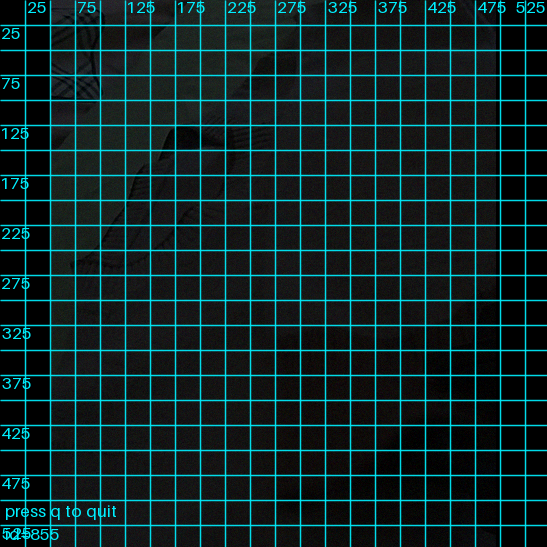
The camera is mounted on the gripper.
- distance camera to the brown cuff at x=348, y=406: 13.0 centimeters
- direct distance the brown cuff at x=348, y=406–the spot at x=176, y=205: 21.2 centimeters
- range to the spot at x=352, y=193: 21.0 centimeters
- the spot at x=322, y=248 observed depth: 19.5 centimeters
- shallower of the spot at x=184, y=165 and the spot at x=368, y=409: The spot at x=368, y=409
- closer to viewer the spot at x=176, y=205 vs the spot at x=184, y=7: The spot at x=176, y=205
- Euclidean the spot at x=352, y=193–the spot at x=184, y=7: 64.8 centimeters
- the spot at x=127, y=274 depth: 27.1 centimeters
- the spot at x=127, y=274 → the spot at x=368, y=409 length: 18.5 centimeters
